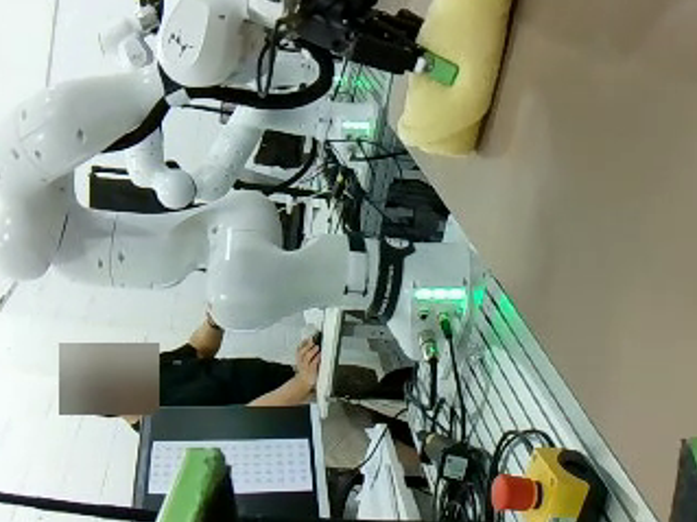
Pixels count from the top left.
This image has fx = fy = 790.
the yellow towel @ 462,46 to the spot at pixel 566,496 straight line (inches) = 18.1
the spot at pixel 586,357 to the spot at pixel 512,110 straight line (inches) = 11.4
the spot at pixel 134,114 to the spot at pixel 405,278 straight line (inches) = 18.9
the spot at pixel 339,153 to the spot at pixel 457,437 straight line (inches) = 52.7
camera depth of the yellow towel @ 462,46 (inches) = 29.8
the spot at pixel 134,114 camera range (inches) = 34.7
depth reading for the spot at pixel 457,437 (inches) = 45.7
